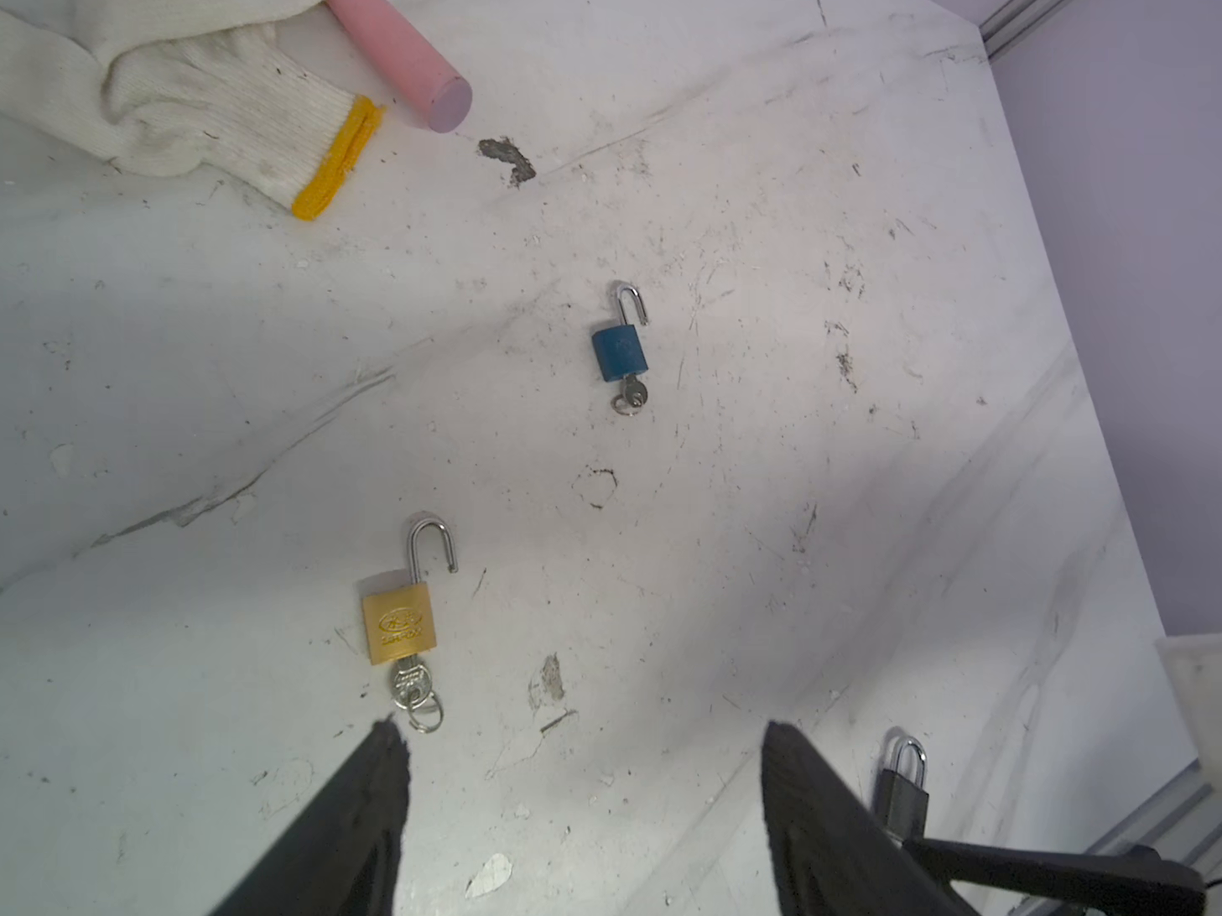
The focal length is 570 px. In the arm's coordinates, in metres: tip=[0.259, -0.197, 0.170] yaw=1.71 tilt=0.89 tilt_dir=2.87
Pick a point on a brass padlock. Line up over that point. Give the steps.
Brass padlock: pixel (397, 613)
Spot straight below the gripper: (416, 693)
Error right in the image ≈ -0.011 m
Error up in the image ≈ 0.028 m
Image right, in the arm's axes = (cos(yaw), sin(yaw)) = (cos(1.71), sin(1.71)) = (-0.139, 0.990)
Image up, in the arm's axes = (-sin(yaw), cos(yaw)) = (-0.990, -0.139)
Move = error right × image right + error up × image up = -0.011 × (-0.139, 0.990) + 0.028 × (-0.990, -0.139) = (-0.026, -0.015) m
New position = tip + move = (0.259, -0.197) + (-0.026, -0.015) = (0.233, -0.212) m
Distance to move = √((-0.026)² + (-0.015)²) = 0.030 m
Lined up to begin with (within 0.02 m)? 0.030 ≥ 0.02, so no
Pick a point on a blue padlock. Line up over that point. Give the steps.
Blue padlock: pixel (621, 357)
Spot straight below the gripper: (416, 693)
Error right in the image ≈ 0.087 m
Error up in the image ≈ 0.147 m
Image right, in the arm's axes = (cos(yaw), sin(yaw)) = (cos(1.71), sin(1.71)) = (-0.139, 0.990)
Image up, in the arm's axes = (-sin(yaw), cos(yaw)) = (-0.990, -0.139)
Move = error right × image right + error up × image up = 0.087 × (-0.139, 0.990) + 0.147 × (-0.990, -0.139) = (-0.158, 0.066) m
New position = tip + move = (0.259, -0.197) + (-0.158, 0.066) = (0.101, -0.131) m
Distance to move = √((-0.158)² + 0.066²) = 0.171 m
Lined up to begin with (within 0.02 m)? 0.171 ≥ 0.02, so no
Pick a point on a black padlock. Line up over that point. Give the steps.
Black padlock: pixel (901, 794)
Spot straight below the gripper: (416, 693)
Error right in the image ≈ 0.264 m
Error up in the image ≈ -0.059 m
Image right, in the arm's axes = (cos(yaw), sin(yaw)) = (cos(1.71), sin(1.71)) = (-0.139, 0.990)
Image up, in the arm's axes = (-sin(yaw), cos(yaw)) = (-0.990, -0.139)
Move = error right × image right + error up × image up = 0.264 × (-0.139, 0.990) + (-0.059) × (-0.990, -0.139) = (0.022, 0.270) m
New position = tip + move = (0.259, -0.197) + (0.022, 0.270) = (0.281, 0.073) m
Distance to move = √(0.022² + 0.270²) = 0.271 m
Lined up to begin with (within 0.02 m)? 0.271 ≥ 0.02, so no
